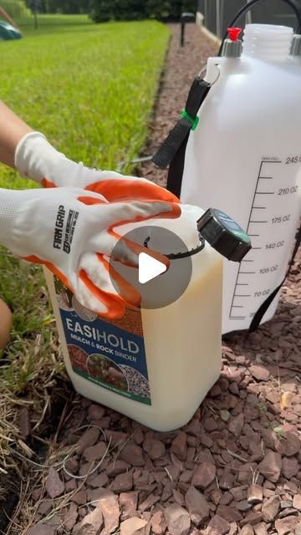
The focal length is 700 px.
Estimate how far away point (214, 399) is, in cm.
95.1
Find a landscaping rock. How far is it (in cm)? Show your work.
Position in the image: (196, 506)
Opposite edges: (191, 486), (202, 523)
Size in the image = √((202 - 191)² + (523 - 486)²) = 39 px
True size ≈ 4.5 cm
Depth = focal length × true size / size in the image = 700 × 4.5 / 39 = 80.8 cm
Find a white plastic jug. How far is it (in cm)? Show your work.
Position in the image: (149, 343)
Opposite edges: (95, 399), (221, 257)
Size in the image = √((221 - 95)² + (399 - 257)²) = 190 px
True size ≈ 22.9 cm
Depth = focal length × true size / size in the image = 700 × 22.9 / 190 = 84.4 cm
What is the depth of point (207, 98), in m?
0.88
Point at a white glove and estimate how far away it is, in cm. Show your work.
Position in the image: (80, 175)
Opposite edges: (15, 152), (179, 201)
Size in the image = √((179 - 15)² + (201 - 152)²) = 171 px
True size ≈ 21.8 cm
Depth = focal length × true size / size in the image = 700 × 21.8 / 171 = 89.2 cm
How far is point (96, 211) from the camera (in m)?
0.77
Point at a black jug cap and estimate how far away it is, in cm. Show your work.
Position in the image: (224, 234)
Opposite edges: (202, 215), (245, 255)
Size in the image = √((245 - 202)² + (255 - 215)²) = 59 px
True size ≈ 6.2 cm
Depth = focal length × true size / size in the image = 700 × 6.2 / 59 = 73.6 cm
